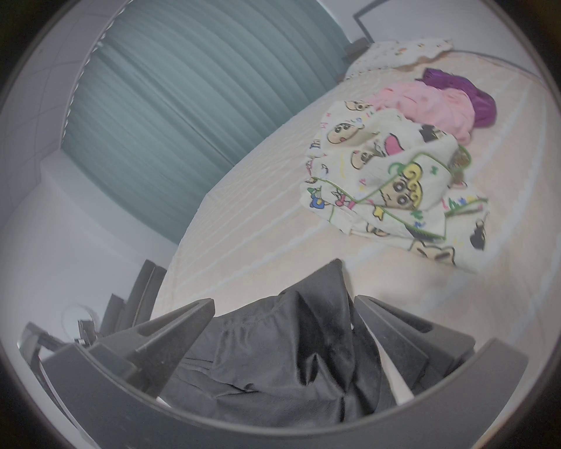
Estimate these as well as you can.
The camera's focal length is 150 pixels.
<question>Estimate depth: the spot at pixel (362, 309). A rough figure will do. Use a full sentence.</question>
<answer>The distance from the camera to the spot at pixel (362, 309) is 8cm.</answer>
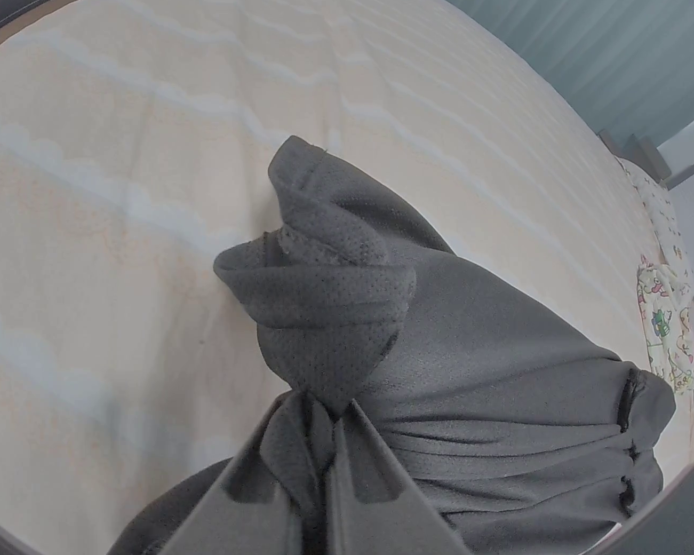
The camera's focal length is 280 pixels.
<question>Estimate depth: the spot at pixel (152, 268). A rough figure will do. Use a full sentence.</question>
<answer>The distance from the camera to the spot at pixel (152, 268) is 9cm.</answer>
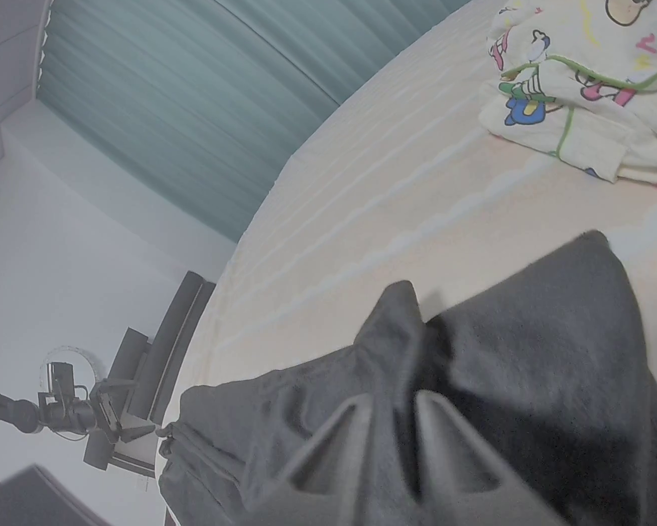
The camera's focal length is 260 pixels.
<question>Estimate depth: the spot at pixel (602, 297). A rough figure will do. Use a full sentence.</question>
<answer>The distance from the camera to the spot at pixel (602, 297) is 5cm.</answer>
